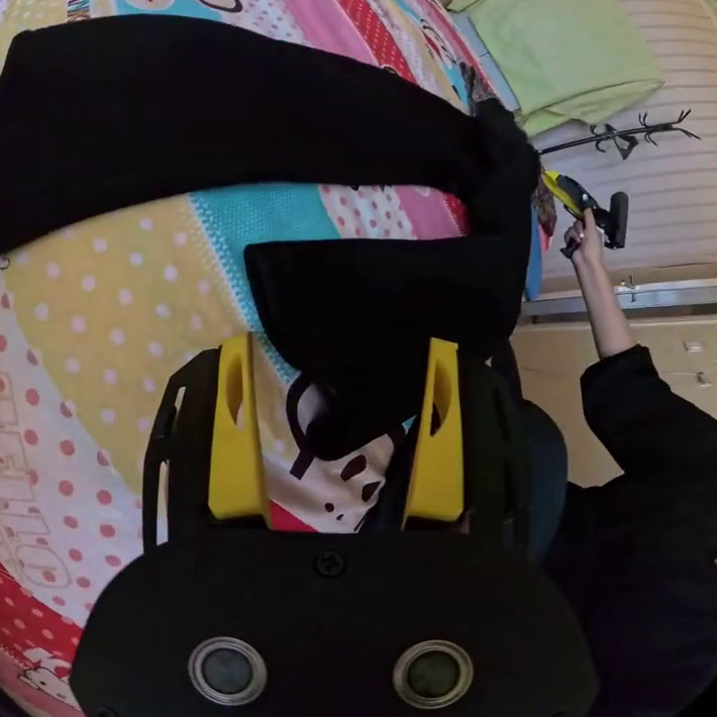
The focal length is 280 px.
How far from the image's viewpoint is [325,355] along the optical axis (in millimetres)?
179

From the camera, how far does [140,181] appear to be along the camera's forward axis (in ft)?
0.324

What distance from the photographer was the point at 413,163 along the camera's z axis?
0.255 m

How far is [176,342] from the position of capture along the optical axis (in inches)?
4.88

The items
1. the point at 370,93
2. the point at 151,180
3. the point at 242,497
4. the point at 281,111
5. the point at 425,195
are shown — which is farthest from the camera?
the point at 425,195

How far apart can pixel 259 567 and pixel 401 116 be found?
342mm

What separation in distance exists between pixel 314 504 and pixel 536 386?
4.337 ft

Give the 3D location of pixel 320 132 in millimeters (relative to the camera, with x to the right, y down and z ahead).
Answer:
(-26, -165, 168)

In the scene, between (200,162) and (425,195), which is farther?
(425,195)

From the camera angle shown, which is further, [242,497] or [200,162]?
[200,162]

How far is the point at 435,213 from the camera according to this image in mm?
308

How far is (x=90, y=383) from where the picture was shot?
0.095 metres

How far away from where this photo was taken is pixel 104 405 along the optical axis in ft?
0.325

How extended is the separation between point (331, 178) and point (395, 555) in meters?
0.234

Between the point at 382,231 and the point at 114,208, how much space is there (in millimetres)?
211

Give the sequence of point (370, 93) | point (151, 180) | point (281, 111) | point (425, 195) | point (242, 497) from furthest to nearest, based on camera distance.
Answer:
point (425, 195)
point (370, 93)
point (281, 111)
point (151, 180)
point (242, 497)

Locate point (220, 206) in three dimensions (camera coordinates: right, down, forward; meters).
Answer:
(-0.078, -0.086, 0.136)

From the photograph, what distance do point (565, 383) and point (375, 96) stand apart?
1.362 metres

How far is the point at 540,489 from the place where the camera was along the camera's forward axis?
0.577 feet

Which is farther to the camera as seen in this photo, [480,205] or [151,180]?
[480,205]

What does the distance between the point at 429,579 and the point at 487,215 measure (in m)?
0.396

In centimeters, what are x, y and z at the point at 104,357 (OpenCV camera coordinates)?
(-11.6, 0.2, 9.9)

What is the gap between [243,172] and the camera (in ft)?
0.447
